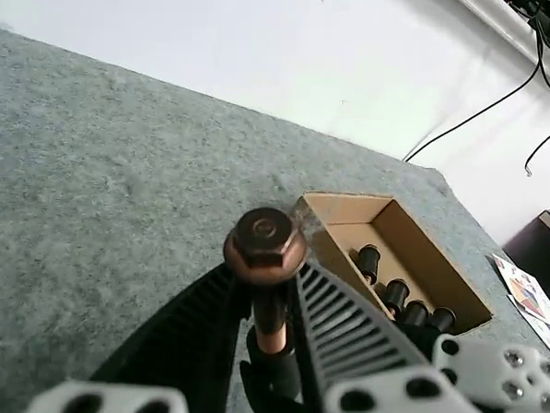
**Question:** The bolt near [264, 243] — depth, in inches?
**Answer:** Around 4.3 in

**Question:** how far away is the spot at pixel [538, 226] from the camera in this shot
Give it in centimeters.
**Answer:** Around 109.9 cm

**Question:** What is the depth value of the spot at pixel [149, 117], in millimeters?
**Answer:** Around 379 mm

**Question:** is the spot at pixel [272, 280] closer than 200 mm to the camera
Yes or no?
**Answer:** Yes

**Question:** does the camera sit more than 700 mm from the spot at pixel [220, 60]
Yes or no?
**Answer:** No

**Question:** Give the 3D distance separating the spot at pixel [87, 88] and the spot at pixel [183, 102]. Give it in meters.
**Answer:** Around 0.096 m

